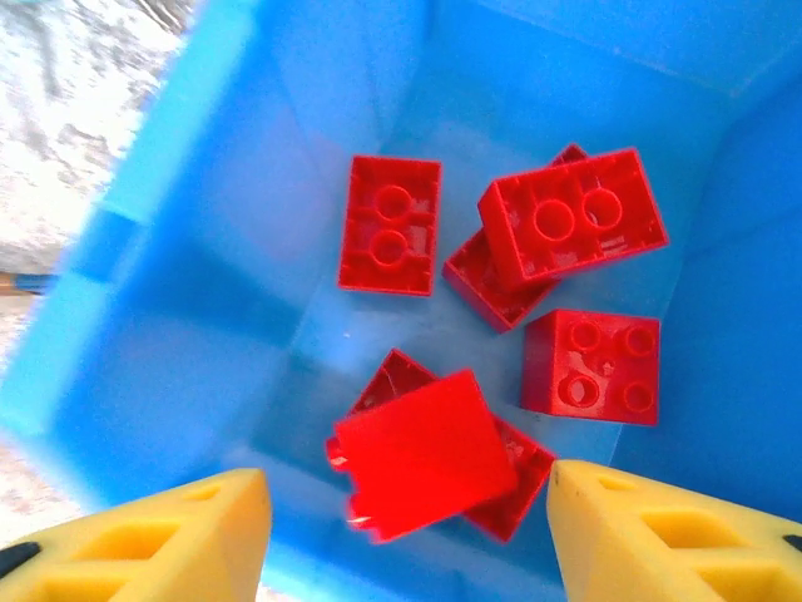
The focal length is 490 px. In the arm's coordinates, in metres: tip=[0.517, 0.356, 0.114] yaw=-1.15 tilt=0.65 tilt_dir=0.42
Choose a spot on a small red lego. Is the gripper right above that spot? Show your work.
Small red lego: pixel (592, 364)
Where the gripper would land: (408, 467)
Gap right in the picture ≈ 0.054 m
Gap up in the picture ≈ 0.026 m
Picture right, in the arm's axes = (cos(yaw), sin(yaw)) = (cos(-1.15), sin(-1.15)) = (0.408, -0.913)
Picture up, in the arm's axes = (-sin(yaw), cos(yaw)) = (0.913, 0.408)
Move = gap right × picture right + gap up × picture up = 0.054 × (0.408, -0.913) + 0.026 × (0.913, 0.408) = (0.046, -0.039) m
New position = tip + move = (0.517, 0.356) + (0.046, -0.039) = (0.563, 0.317) m
Length of the move = √(0.046² + (-0.039)²) = 0.060 m
Lined up (within 0.02 m)? 0.060 ≥ 0.02, so no
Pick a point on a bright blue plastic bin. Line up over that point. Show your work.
Bright blue plastic bin: pixel (196, 345)
Where the gripper would land: (408, 467)
Gap right in the picture ≈ -0.049 m
Gap up in the picture ≈ 0.030 m
Picture right, in the arm's axes = (cos(yaw), sin(yaw)) = (cos(-1.15), sin(-1.15)) = (0.408, -0.913)
Picture up, in the arm's axes = (-sin(yaw), cos(yaw)) = (0.913, 0.408)
Move = gap right × picture right + gap up × picture up = -0.049 × (0.408, -0.913) + 0.030 × (0.913, 0.408) = (0.007, 0.057) m
New position = tip + move = (0.517, 0.356) + (0.007, 0.057) = (0.524, 0.413) m
Length of the move = √(0.007² + 0.057²) = 0.057 m
Lined up before the move (within 0.02 m)? 0.057 ≥ 0.02, so no
